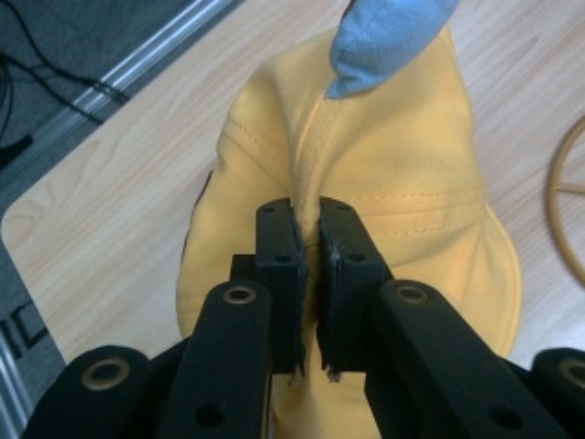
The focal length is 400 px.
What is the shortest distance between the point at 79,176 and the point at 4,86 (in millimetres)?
1150

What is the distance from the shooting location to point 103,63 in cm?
110.5

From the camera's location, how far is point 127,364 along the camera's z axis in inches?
2.27

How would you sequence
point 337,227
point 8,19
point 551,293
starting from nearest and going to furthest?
point 337,227 < point 551,293 < point 8,19

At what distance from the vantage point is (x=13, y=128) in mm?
1107

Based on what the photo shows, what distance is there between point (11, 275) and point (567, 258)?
1.182 metres

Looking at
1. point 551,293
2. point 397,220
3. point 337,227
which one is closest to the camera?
point 337,227

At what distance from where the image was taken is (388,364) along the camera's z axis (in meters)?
0.072

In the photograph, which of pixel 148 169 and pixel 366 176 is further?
pixel 148 169

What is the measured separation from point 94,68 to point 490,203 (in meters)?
1.177

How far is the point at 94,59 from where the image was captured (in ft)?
3.658

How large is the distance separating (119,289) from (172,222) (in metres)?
0.065

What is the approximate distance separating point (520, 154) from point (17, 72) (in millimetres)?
1396

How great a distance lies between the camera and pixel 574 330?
23.9 centimetres

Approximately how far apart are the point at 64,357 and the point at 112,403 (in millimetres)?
291

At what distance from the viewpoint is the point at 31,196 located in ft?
1.071

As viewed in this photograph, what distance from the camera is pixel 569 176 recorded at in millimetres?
259

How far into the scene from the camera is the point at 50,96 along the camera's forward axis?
43.76 inches

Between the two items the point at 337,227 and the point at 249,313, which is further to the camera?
the point at 337,227

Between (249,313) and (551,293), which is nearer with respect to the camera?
(249,313)

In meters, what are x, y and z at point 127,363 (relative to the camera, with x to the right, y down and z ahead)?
(-0.025, 0.022, 0.058)

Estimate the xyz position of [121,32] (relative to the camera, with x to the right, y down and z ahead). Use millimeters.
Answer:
(-499, -547, 1121)

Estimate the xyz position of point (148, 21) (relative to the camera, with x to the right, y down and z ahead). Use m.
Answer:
(-0.413, -0.571, 1.112)
